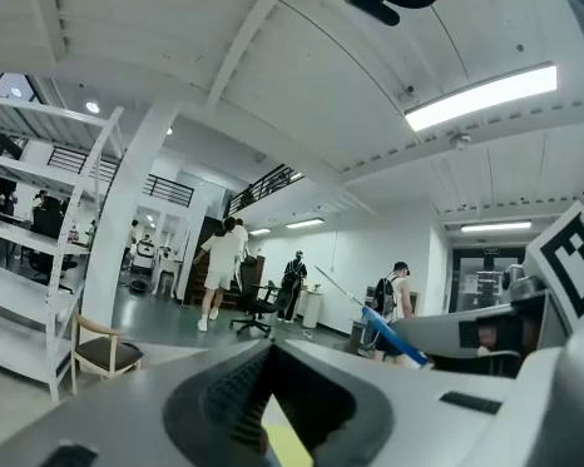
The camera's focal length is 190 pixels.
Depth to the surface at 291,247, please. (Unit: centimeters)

That's 487.1 centimeters.

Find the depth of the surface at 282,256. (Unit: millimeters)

It's about 4997 millimeters away.

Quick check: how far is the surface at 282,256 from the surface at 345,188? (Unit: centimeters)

About 282.3 centimeters, straight-line.

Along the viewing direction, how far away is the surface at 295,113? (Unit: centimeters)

About 178.1 centimeters.

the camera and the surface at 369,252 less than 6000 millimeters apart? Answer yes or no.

Yes

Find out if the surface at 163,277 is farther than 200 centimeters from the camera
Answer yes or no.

Yes

